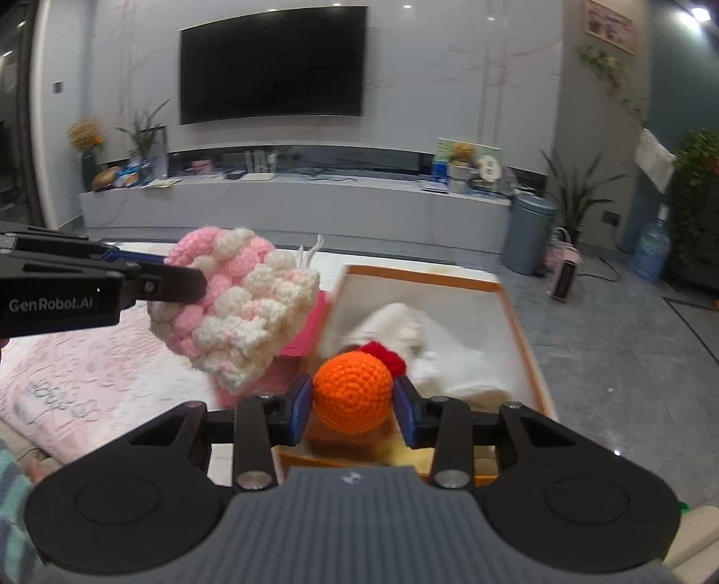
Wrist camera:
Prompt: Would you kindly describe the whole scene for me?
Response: Two grippers are holding crocheted items near an open box on a table. Behind them is a living room with a television on a pale wall above a long, low cabinet. Plants, a bin and a large water bottle stand along the right side of the room.

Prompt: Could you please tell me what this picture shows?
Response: A gripper holds a crocheted item over an open box in a living room, while another gripper holds a soft knitted item nearby.

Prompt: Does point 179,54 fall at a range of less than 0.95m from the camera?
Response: nope

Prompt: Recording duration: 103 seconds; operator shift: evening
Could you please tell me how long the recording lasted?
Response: 103 seconds.

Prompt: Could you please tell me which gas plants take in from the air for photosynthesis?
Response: Carbon dioxide.

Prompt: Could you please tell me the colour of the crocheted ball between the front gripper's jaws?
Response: Bright orange.

